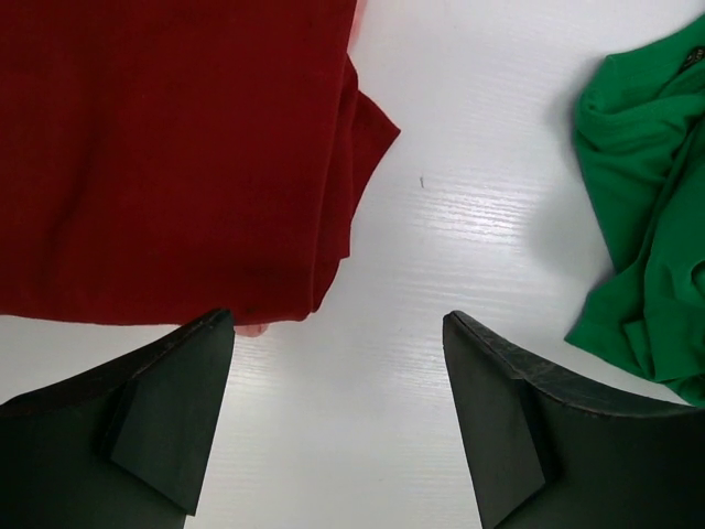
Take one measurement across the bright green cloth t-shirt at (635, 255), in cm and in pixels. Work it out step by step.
Physical size ≈ 20.8 cm
Opposite edges: (635, 51), (635, 374)
Apparent size = 374 - 51 = 323 px
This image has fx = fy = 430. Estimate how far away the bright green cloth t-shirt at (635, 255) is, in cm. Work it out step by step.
Depth = focal length · physical size / apparent size = 430 · 20.8 / 323 = 27.7 cm
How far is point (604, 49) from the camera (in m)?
0.266
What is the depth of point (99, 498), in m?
0.073
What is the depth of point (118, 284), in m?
0.198
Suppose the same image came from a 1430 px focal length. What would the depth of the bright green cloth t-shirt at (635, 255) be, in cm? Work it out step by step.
Depth = focal length · physical size / apparent size = 1430 · 20.8 / 323 = 92.1 cm
